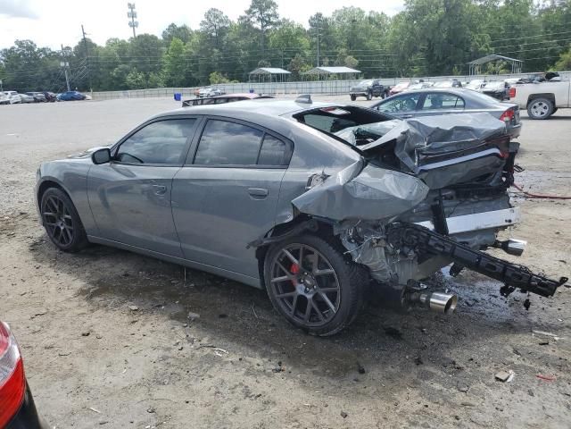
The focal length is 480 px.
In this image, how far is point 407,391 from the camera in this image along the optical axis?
9.45 ft

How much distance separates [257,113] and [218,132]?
1.26 ft

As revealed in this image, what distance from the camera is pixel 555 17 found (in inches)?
2950

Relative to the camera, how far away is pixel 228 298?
4.16 metres

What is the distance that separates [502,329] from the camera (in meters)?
3.54

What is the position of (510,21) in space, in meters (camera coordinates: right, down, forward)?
(37.58, -32.22, 79.81)

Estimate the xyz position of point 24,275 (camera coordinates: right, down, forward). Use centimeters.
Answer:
(-263, 62, 482)

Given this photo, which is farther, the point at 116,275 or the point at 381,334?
the point at 116,275

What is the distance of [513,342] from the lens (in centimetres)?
336

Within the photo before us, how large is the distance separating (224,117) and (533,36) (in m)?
87.9

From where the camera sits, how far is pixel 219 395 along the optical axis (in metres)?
2.92

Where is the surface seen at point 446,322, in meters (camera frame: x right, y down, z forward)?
(1.24, 0.83, 3.68)

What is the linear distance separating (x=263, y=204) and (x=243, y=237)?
13.6 inches

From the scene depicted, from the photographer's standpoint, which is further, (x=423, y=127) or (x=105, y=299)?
(x=105, y=299)

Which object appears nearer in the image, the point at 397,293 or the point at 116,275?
the point at 397,293

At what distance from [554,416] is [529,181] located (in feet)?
20.6

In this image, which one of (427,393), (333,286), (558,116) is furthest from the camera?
(558,116)

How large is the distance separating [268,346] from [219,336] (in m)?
0.41

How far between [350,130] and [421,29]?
83016 millimetres

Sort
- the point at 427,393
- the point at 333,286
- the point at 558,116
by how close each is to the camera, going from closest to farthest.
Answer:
the point at 427,393, the point at 333,286, the point at 558,116

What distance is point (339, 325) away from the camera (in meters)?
3.35

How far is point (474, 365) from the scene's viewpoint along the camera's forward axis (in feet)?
10.2

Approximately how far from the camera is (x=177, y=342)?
11.5ft
